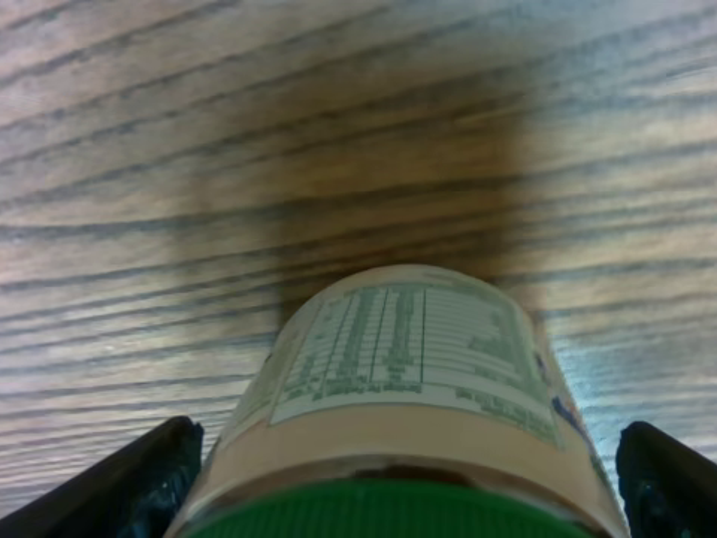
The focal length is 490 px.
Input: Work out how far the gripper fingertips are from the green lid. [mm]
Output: 41
